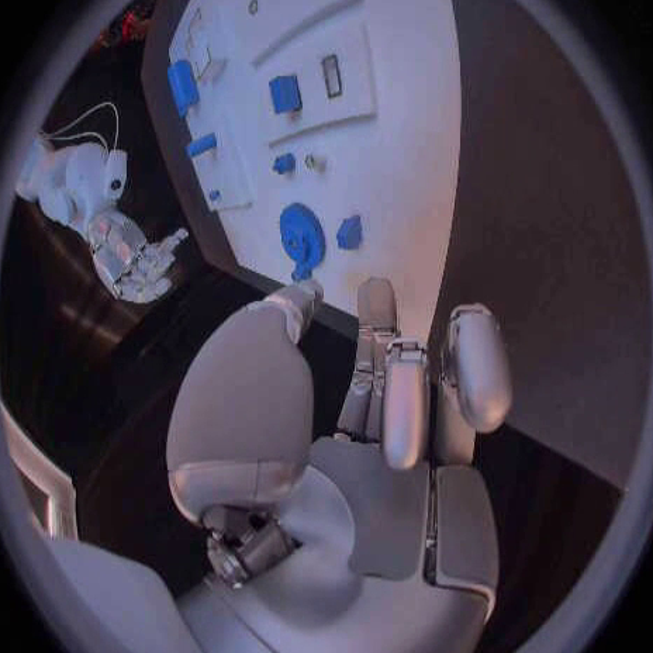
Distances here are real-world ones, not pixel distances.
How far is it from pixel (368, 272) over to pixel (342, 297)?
2.2 inches
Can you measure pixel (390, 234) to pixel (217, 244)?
18.0 inches
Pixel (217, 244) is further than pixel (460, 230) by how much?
12.8 inches
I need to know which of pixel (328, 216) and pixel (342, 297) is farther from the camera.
pixel (342, 297)
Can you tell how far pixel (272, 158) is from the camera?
6.5 inches
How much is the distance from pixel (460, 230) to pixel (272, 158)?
7.2 inches
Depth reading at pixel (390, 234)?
5.5 inches
